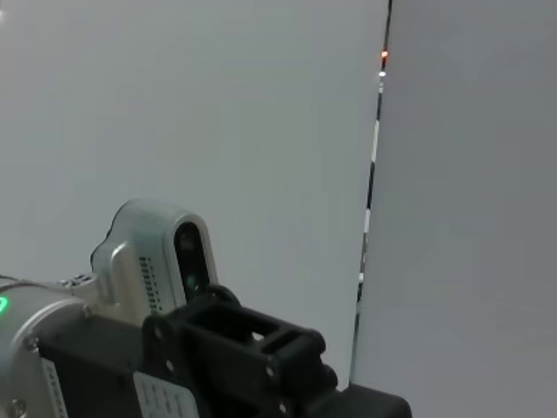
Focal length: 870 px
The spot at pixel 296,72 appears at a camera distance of 88 cm.
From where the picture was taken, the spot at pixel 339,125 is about 90 cm away.
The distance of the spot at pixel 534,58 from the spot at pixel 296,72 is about 24 cm.
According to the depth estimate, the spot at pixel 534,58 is 73 cm from the camera.
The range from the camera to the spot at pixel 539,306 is 70 cm.
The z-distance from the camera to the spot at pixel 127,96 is 81 cm.
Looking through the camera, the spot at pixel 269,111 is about 87 cm away.
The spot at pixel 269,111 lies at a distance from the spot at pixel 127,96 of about 15 cm.
